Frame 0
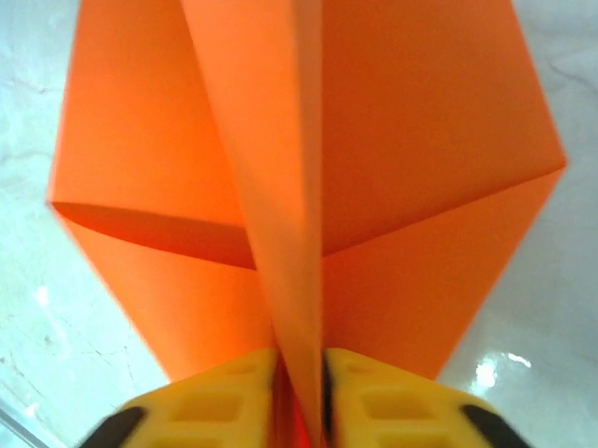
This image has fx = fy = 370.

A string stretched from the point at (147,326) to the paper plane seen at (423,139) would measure 81 mm.
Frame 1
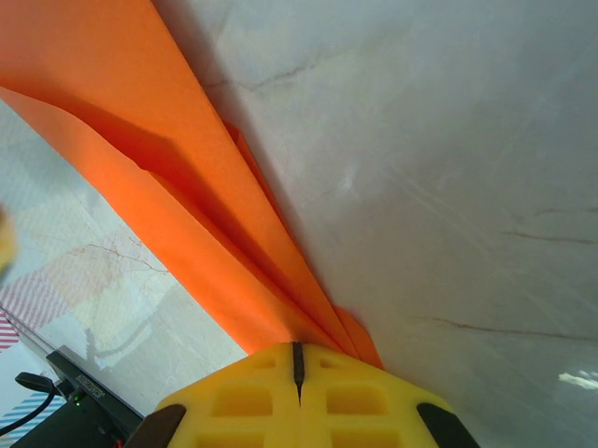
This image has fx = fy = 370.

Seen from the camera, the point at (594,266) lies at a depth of 45 mm.
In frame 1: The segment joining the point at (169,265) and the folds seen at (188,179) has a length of 37 mm.
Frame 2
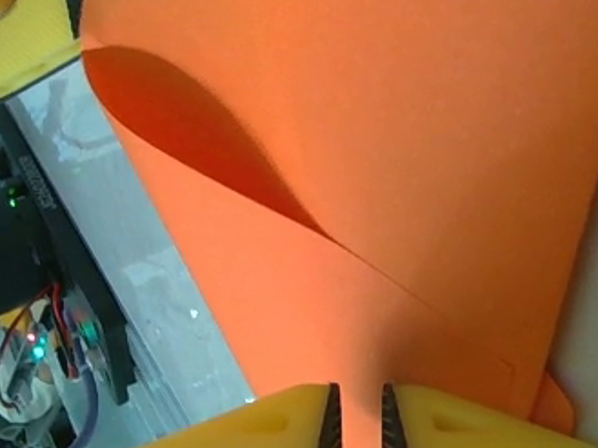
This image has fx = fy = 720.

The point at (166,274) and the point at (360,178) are 139 mm apart.
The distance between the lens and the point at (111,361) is 333 mm.
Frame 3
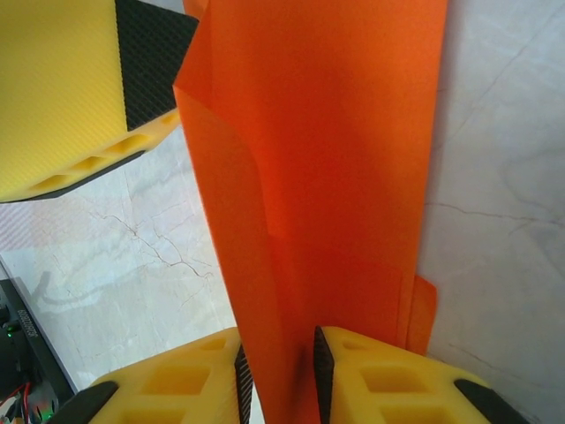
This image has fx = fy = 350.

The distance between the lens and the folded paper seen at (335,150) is 85 mm.
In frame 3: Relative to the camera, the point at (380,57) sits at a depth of 75 mm.
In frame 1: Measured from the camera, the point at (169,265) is 110 mm away.
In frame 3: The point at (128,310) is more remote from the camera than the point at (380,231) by 99 mm.
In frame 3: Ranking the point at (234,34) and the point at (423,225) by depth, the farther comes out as the point at (234,34).
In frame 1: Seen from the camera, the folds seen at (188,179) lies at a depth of 83 mm.
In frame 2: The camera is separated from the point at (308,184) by 98 mm.
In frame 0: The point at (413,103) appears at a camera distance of 75 mm.
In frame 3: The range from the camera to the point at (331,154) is 85 mm.
